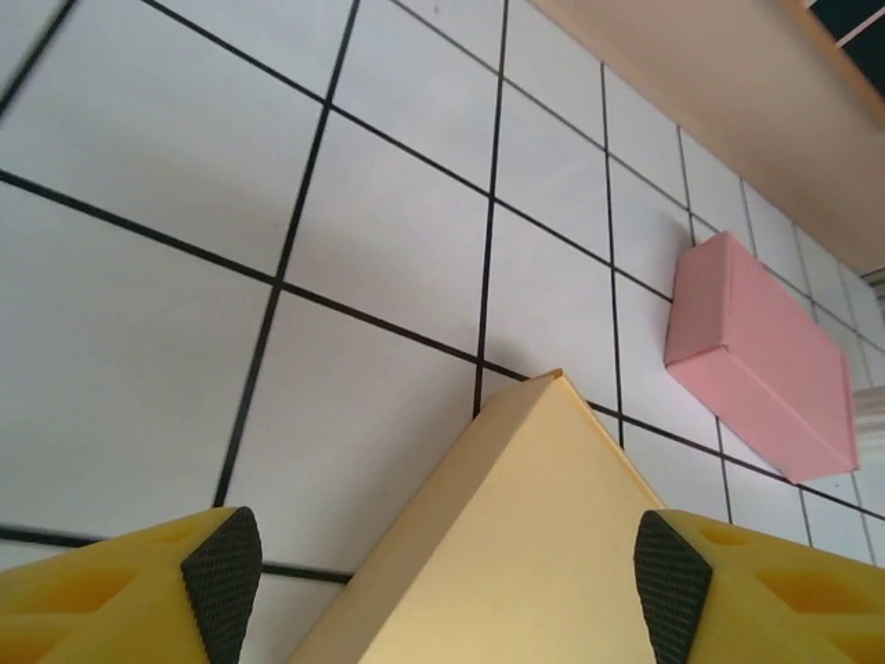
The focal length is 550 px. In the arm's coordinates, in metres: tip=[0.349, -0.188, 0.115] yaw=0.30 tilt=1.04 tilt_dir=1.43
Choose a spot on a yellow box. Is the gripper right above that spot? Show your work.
Yellow box: at (512, 512)
Going straight down, the gripper lands at: (245, 556)
Error right in the picture ≈ 0.077 m
Error up in the picture ≈ 0.016 m
Picture right, in the arm's axes = (cos(yaw), sin(yaw)) = (cos(0.30), sin(0.30)) = (0.955, 0.296)
Picture up, in the arm's axes = (-sin(yaw), cos(yaw)) = (-0.296, 0.955)
Move = error right × picture right + error up × picture up = 0.077 × (0.955, 0.296) + 0.016 × (-0.296, 0.955) = (0.069, 0.038) m
Goal = tip + move = (0.349, -0.188) + (0.069, 0.038) = (0.418, -0.150) m
Length of the move = √(0.069² + 0.038²) = 0.079 m
Lined up (within 0.02 m)? 0.079 ≥ 0.02, so no
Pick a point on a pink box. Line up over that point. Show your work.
Pink box: at (759, 352)
Going straight down, the gripper lands at: (245, 556)
Error right in the picture ≈ 0.284 m
Error up in the picture ≈ 0.125 m
Picture right, in the arm's axes = (cos(yaw), sin(yaw)) = (cos(0.30), sin(0.30)) = (0.955, 0.296)
Picture up, in the arm's axes = (-sin(yaw), cos(yaw)) = (-0.296, 0.955)
Move = error right × picture right + error up × picture up = 0.284 × (0.955, 0.296) + 0.125 × (-0.296, 0.955) = (0.234, 0.203) m
Goal = tip + move = (0.349, -0.188) + (0.234, 0.203) = (0.583, 0.015) m
Length of the move = √(0.234² + 0.203²) = 0.310 m
Lined up to begin with (within 0.02 m)? 0.310 ≥ 0.02, so no
